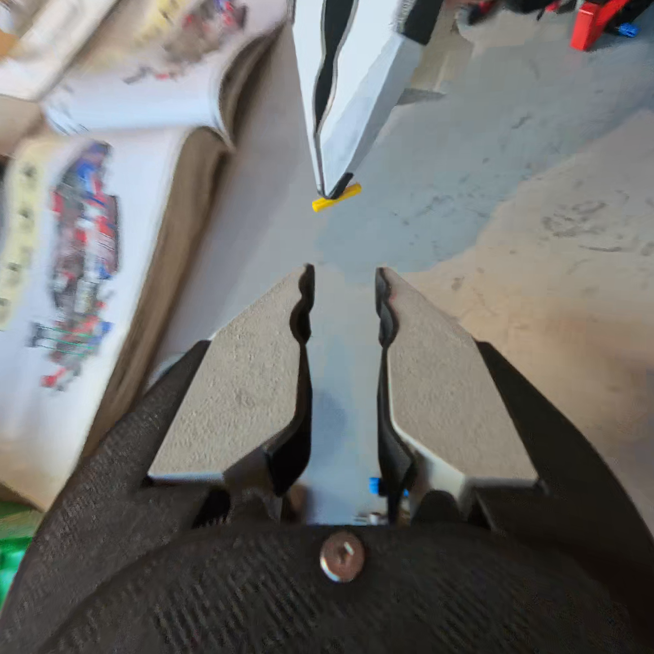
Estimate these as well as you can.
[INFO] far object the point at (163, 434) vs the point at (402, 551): the point at (163, 434)
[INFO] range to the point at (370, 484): 7 in
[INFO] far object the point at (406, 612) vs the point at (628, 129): the point at (628, 129)
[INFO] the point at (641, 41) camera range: 7 in
